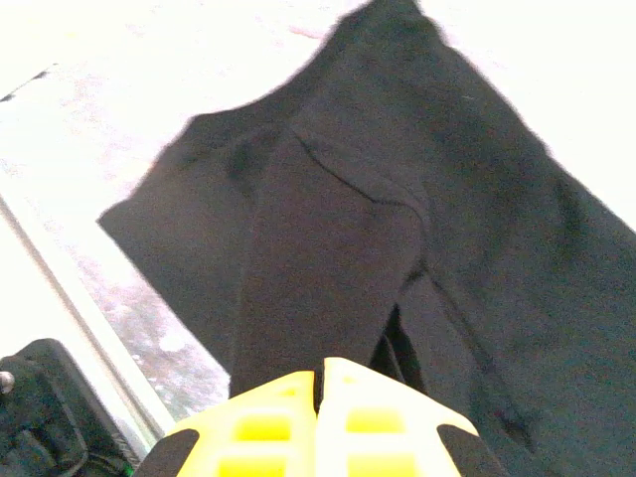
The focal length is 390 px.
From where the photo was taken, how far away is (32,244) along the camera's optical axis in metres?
0.26

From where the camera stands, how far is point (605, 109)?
0.27 m

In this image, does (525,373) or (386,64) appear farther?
(386,64)

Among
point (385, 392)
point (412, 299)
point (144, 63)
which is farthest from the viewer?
point (144, 63)

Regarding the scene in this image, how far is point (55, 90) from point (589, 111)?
37.3 centimetres

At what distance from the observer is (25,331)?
246 millimetres

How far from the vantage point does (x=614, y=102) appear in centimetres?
26.7

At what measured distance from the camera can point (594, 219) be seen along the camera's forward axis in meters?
0.25

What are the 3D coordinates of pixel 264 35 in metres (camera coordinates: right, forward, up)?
(-0.035, 0.278, 0.146)

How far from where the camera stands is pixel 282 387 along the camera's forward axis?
0.261ft

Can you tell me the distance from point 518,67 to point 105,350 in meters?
0.34

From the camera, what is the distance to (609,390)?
0.768 ft

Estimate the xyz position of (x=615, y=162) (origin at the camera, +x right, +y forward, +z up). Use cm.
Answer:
(20.3, 26.0, 5.2)

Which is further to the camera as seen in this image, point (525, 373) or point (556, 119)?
point (556, 119)

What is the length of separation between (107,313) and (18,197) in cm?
10.3

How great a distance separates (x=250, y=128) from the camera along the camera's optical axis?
267 millimetres

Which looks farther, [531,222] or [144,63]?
[144,63]

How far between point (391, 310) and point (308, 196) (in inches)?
3.34

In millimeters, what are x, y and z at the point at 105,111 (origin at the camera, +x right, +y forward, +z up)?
(-144, 270, 89)

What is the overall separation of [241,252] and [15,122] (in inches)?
7.32

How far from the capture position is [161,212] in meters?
0.26

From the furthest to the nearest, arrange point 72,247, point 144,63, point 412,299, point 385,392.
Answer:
1. point 144,63
2. point 72,247
3. point 412,299
4. point 385,392

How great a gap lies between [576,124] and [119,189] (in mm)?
313
